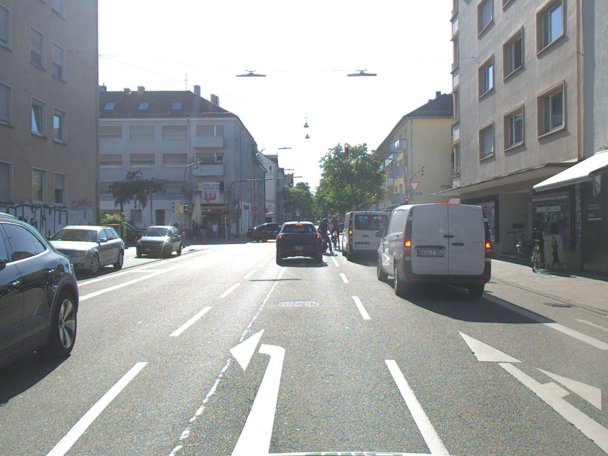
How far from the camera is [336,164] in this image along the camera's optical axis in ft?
241

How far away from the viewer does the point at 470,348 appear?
24.3 feet

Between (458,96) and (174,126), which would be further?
(174,126)

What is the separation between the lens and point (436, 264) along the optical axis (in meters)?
12.1

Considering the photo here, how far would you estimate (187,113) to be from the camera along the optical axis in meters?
66.3

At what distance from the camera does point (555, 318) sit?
9894mm

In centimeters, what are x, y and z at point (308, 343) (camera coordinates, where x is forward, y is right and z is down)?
(766, 6, 137)

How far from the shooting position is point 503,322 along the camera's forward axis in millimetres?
9381

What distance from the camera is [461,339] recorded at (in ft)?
26.0

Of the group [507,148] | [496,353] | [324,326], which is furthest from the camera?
[507,148]

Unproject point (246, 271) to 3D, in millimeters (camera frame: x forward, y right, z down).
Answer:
(19505, -1813, 1301)

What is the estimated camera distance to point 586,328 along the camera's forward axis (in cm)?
888

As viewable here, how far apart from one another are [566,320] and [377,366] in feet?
15.2

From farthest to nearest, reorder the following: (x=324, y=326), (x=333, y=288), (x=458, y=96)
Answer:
(x=458, y=96) > (x=333, y=288) > (x=324, y=326)

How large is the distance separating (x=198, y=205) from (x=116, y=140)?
1254 centimetres

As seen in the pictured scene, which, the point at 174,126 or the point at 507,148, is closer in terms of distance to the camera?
the point at 507,148

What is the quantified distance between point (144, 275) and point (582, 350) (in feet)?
46.2

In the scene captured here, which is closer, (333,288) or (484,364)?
(484,364)

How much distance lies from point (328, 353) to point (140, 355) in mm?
2195

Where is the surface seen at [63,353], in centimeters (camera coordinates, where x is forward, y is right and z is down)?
(748, -290, 144)

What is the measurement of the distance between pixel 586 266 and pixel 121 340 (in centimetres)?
1429

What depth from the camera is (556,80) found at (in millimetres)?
19507

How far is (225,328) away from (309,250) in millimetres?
14113
